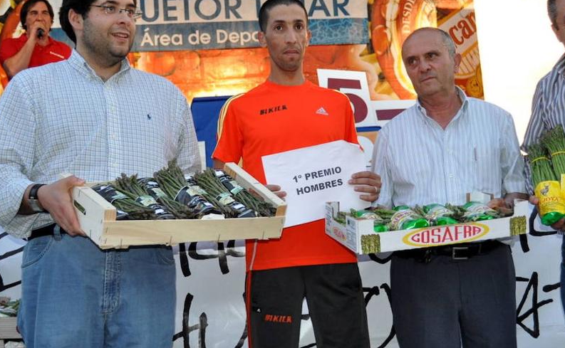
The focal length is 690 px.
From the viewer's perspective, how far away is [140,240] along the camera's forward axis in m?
1.98

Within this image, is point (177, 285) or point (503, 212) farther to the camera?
point (177, 285)

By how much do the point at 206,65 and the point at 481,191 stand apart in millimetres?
4440

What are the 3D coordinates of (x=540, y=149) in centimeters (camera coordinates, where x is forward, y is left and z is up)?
(265, -100, 10)

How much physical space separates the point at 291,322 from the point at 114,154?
105 centimetres

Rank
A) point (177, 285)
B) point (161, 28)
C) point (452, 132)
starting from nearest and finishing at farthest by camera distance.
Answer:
1. point (452, 132)
2. point (177, 285)
3. point (161, 28)

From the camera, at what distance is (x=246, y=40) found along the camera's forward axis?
22.0 feet

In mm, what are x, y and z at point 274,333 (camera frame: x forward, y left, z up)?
(2856, 32, -660)

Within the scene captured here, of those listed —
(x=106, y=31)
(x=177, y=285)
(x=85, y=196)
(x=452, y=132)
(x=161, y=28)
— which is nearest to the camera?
(x=85, y=196)

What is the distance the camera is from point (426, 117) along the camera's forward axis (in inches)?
116

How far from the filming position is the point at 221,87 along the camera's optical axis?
6.86 m

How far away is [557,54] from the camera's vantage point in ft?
20.9

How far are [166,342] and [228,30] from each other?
15.6ft

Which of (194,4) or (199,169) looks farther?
(194,4)

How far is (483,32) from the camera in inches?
255

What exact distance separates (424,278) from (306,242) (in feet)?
1.71

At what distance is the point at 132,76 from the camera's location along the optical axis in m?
2.48

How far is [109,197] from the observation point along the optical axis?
6.63 ft

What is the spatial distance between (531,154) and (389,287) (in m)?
1.12

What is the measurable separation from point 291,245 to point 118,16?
114 centimetres

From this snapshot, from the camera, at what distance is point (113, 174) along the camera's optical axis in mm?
2311

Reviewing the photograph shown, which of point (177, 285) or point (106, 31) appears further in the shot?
point (177, 285)

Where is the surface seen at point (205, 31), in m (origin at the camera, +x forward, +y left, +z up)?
(6.64, 0.72, 1.35)
